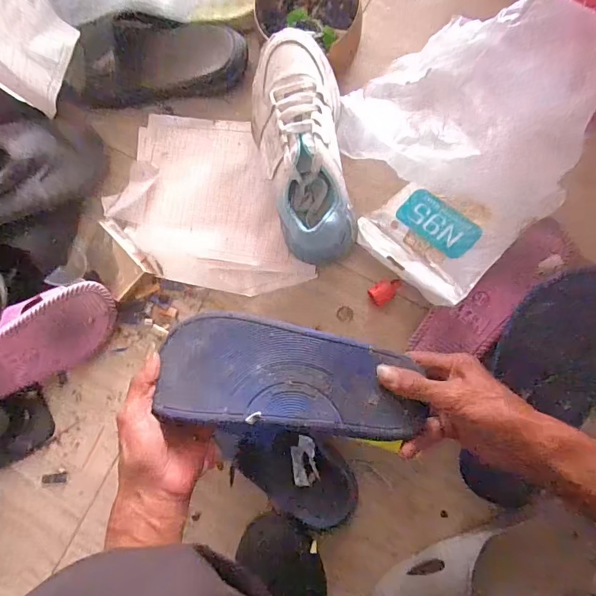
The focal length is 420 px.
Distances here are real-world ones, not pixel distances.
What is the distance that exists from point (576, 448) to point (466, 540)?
202 mm

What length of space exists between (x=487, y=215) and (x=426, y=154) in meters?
0.094

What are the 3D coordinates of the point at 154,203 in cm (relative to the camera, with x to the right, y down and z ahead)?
(-18.8, -12.4, 55.1)

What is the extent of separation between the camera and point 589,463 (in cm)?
29.3

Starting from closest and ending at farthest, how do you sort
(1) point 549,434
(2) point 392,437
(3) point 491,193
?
(1) point 549,434
(2) point 392,437
(3) point 491,193

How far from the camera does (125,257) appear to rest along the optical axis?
0.521 meters

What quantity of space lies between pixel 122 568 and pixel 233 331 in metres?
0.224

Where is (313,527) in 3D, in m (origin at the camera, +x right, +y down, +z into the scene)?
(0.018, 0.267, 0.487)

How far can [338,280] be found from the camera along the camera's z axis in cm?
52.9

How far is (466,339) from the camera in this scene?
46.1cm

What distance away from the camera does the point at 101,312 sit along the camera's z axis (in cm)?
52.8

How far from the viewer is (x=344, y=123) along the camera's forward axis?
0.522m

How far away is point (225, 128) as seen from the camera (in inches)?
21.82

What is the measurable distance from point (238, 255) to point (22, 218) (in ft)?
0.836

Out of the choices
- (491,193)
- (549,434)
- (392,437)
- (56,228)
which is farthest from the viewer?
(56,228)

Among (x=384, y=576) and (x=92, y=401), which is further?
(x=92, y=401)

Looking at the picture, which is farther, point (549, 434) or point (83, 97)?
point (83, 97)

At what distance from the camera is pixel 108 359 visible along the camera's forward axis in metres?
0.543

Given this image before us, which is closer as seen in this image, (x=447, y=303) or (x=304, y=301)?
(x=447, y=303)

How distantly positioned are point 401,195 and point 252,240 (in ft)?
0.641

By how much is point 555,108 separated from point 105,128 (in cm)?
53.1

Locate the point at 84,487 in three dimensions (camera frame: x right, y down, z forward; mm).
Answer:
(-270, 240, 531)

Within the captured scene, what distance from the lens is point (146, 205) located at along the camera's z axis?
55.0 centimetres
